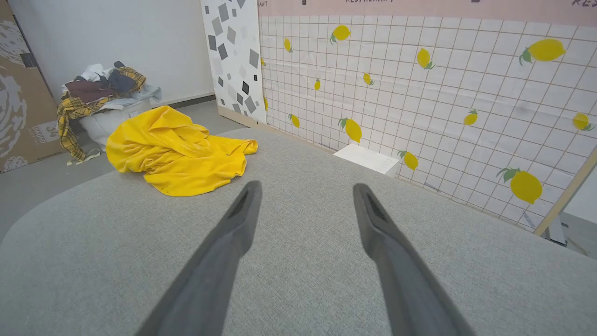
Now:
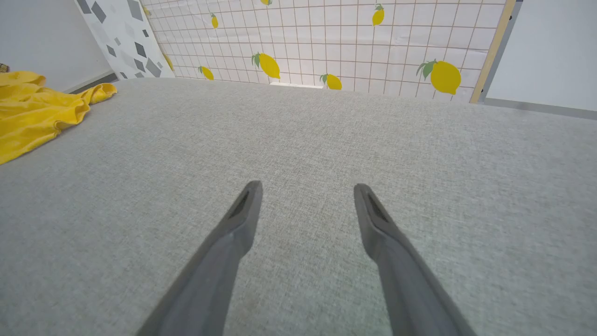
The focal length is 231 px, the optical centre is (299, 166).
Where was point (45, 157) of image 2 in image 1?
[225, 199]
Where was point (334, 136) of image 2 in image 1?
[452, 256]
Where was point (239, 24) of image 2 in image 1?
[337, 92]
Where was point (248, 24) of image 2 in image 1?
[345, 94]
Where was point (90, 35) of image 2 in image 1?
[205, 63]
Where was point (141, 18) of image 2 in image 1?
[256, 66]
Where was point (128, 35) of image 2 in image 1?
[240, 75]
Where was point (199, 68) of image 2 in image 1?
[290, 115]
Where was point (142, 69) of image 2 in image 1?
[240, 102]
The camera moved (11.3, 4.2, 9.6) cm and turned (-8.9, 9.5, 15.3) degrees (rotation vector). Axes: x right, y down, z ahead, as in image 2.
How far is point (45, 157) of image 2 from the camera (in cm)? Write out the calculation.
Match in image 1: (225, 199)
Lens distortion: too large to triangulate
Depth by eye ≈ 22.9 cm
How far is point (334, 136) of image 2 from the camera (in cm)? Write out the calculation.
Match in image 1: (452, 256)
Lens distortion: small
With the camera's turn undone = (452, 256) rotated by (8.9, -9.5, -15.3) degrees = (410, 178)
Disparity in x = 410 − 334 = 76 px
Pixels from centre = 410 − 299 = 111 px
Depth = (focal length × move right − pixels from centre × move ahead) ÷ disparity = (231 × 11.3 − 111 × 9.6) ÷ 76 = (2610.3 − 1065.6) ÷ 76 = 1544.7 ÷ 76 = 20.3 cm
